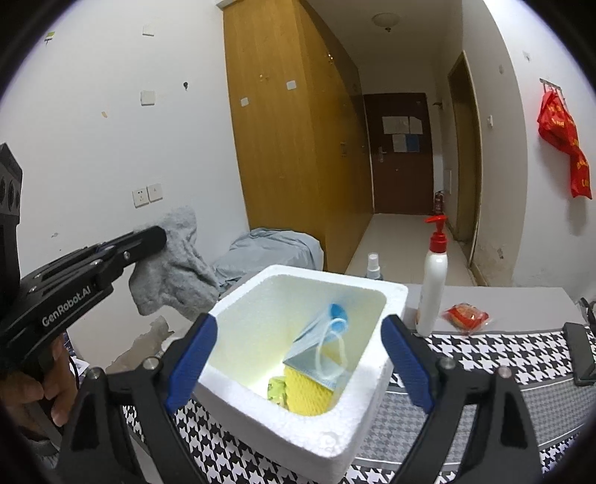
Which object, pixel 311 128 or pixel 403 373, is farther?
pixel 311 128

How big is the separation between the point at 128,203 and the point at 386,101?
3.713m

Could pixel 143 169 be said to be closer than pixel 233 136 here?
Yes

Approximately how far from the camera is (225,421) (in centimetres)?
16.7

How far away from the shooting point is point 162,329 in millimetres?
1033

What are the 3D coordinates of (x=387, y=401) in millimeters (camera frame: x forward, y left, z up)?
(240, -119, -197)

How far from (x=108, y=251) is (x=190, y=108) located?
139.5 cm

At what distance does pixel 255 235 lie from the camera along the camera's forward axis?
1.640 meters

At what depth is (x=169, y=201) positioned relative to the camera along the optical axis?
3.461ft

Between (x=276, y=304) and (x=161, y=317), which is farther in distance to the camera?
(x=161, y=317)

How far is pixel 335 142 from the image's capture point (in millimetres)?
1658

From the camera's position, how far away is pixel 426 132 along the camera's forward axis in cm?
281.5

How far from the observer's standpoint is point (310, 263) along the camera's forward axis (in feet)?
4.610

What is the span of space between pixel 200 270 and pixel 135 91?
1234mm

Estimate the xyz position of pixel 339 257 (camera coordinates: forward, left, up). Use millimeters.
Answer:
(1896, -347, -37)

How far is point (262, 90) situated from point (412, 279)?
6.241 feet

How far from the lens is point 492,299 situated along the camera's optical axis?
0.358 meters

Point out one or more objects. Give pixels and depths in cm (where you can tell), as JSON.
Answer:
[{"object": "small spray bottle", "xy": [373, 266], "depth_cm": 36.4}, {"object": "red packet", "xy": [466, 317], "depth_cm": 31.6}, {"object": "white foam box", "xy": [335, 439], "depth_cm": 8.8}, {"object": "yellow sponge", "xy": [309, 393], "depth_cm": 21.7}, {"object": "blue face mask", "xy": [322, 335], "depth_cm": 22.6}, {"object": "black phone", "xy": [581, 354]}]
